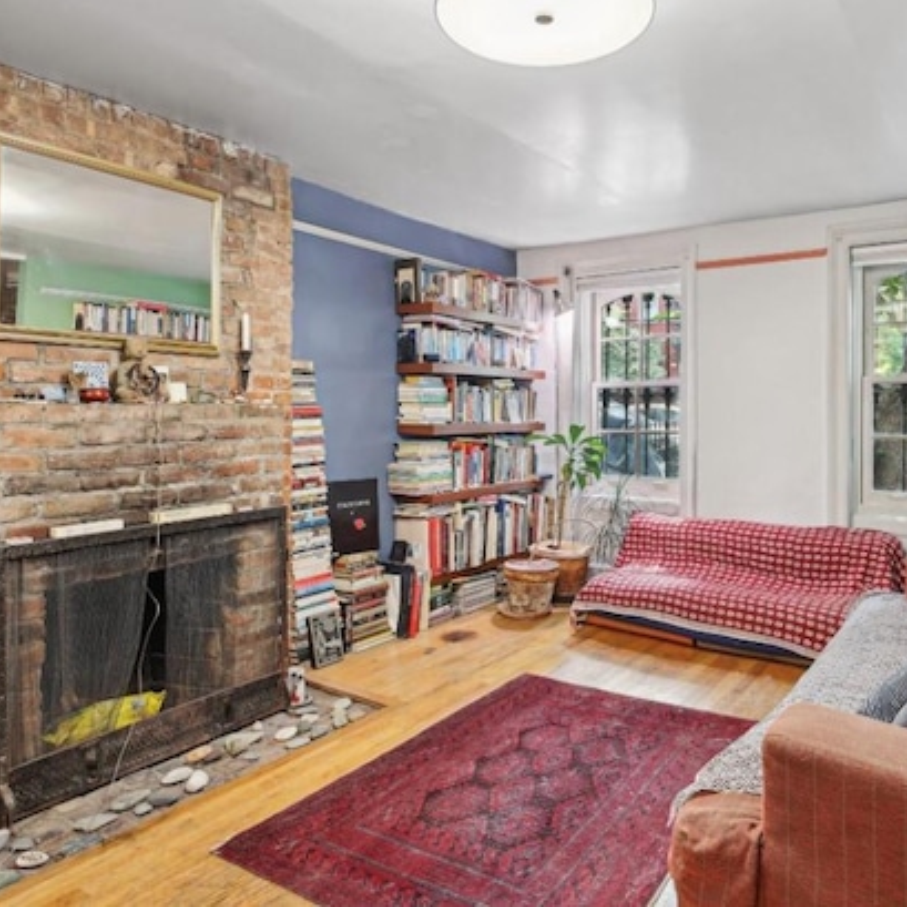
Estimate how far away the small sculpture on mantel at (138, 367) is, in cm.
274.4
